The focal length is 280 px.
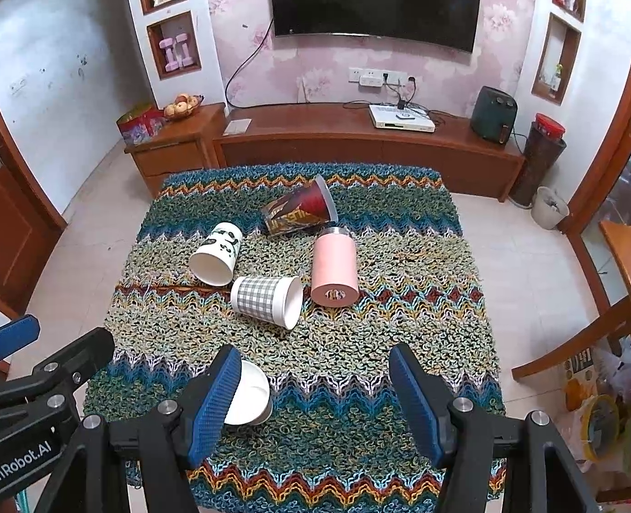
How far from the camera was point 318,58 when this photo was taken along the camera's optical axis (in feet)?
4.256

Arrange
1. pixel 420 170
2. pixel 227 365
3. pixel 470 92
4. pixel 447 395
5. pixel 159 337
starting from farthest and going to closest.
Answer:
pixel 470 92 > pixel 420 170 > pixel 159 337 > pixel 227 365 > pixel 447 395

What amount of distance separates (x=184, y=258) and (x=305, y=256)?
0.221m

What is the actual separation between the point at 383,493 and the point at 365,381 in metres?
0.155

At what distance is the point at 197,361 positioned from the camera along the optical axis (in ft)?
1.183

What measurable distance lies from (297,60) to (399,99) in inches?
24.39

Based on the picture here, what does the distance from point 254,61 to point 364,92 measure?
661 millimetres

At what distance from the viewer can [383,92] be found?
1439 mm

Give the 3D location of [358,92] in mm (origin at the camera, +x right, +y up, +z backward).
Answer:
(252, 973, -1458)

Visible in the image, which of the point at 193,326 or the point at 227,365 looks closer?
the point at 227,365

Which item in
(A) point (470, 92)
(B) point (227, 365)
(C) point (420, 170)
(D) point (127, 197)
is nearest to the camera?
(B) point (227, 365)

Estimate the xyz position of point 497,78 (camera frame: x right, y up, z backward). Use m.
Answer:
(1.109, 1.121, -1.208)

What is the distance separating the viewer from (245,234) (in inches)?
19.69

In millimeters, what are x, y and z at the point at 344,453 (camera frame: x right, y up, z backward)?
(35, -239, -283)

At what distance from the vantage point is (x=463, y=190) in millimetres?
1498

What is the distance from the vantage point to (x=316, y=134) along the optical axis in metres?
1.301

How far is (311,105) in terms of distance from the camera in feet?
4.983

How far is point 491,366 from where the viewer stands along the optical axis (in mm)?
332

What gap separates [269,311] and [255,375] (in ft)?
0.306

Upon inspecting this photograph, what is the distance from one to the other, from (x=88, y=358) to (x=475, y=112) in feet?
6.004

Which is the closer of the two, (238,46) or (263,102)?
(238,46)

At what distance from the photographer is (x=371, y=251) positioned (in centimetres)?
46.5

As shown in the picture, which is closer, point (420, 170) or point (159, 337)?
point (159, 337)
